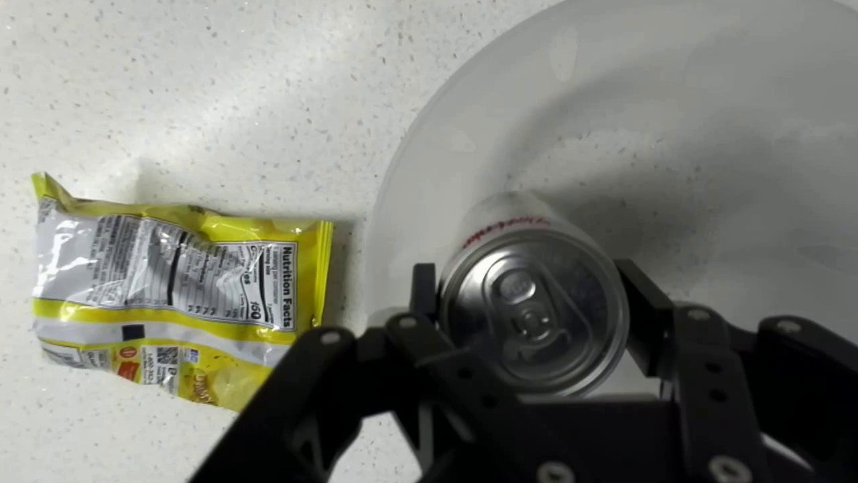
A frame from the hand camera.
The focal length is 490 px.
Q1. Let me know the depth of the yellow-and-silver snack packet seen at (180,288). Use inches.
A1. 9.3 inches

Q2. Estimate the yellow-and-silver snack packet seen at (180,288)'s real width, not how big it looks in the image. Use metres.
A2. 0.095 metres

